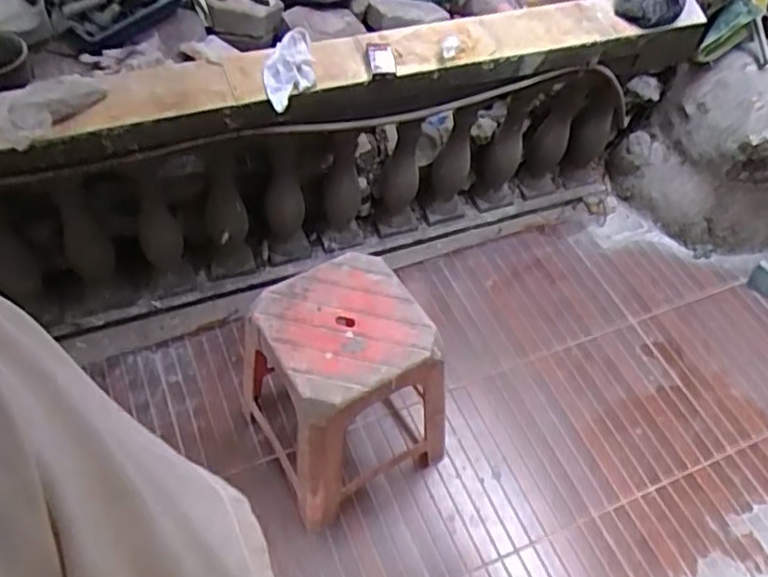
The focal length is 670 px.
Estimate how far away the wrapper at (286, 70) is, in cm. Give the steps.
Edge pixels: (300, 27), (279, 113)
Physical span: about 18.1 cm
Apparent span = sqrt((300 - 279)^2 + (113 - 27)^2) = 89 px
Distance = focal length * physical span / apparent span = 670 * 18.1 / 89 = 136.3 cm
